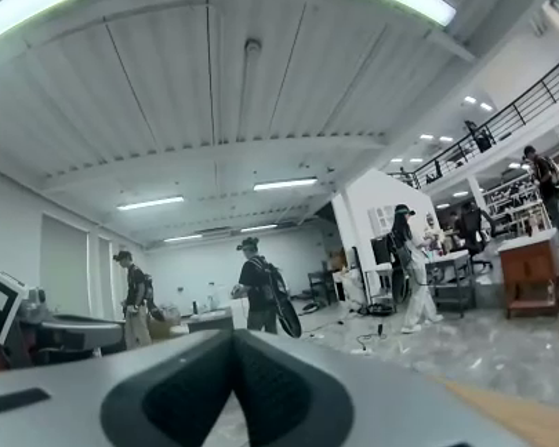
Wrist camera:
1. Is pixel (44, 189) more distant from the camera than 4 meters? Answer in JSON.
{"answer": false}
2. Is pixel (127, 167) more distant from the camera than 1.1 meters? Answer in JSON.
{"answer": true}
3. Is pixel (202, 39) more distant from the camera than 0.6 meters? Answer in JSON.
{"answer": true}
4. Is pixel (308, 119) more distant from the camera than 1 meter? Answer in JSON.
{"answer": true}
